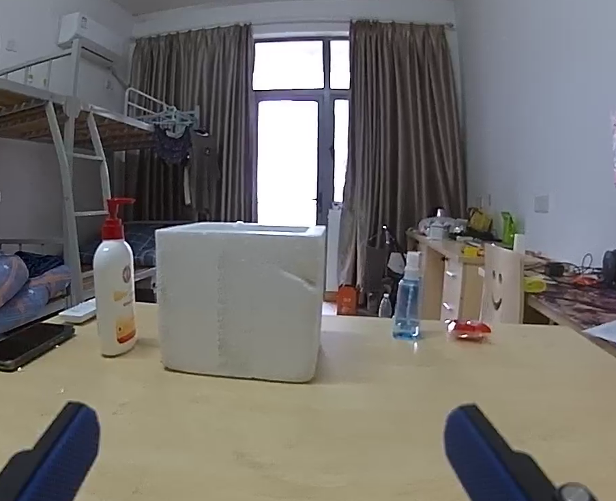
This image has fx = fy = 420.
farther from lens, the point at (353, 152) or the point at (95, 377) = point at (353, 152)
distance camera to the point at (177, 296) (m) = 0.43
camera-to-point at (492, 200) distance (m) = 2.91
